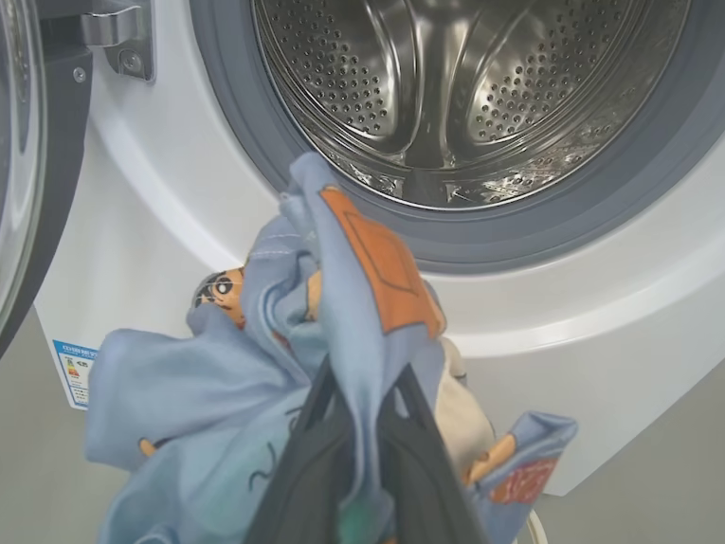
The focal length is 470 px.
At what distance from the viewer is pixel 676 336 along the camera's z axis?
0.37m

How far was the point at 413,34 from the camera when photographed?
52.7 cm

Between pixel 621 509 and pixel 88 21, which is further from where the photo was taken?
pixel 621 509

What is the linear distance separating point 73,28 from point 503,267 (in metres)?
0.30

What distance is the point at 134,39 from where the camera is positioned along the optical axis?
0.849 feet

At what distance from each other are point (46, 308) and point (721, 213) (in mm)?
520

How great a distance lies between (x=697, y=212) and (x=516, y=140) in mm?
306

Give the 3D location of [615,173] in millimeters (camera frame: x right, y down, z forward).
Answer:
(175, -68, 317)

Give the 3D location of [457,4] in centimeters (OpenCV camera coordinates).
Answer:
(10.4, -29.4, 50.6)

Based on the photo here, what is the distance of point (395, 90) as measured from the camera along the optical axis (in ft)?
1.86

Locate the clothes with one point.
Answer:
[198, 418]

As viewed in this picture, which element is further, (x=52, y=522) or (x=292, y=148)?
(x=52, y=522)

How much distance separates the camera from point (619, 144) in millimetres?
323

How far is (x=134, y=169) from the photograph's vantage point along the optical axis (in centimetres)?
30.7

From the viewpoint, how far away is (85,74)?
0.24m

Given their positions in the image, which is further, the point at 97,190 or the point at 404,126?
the point at 404,126

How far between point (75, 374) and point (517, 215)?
0.43 metres

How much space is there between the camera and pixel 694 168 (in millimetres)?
296
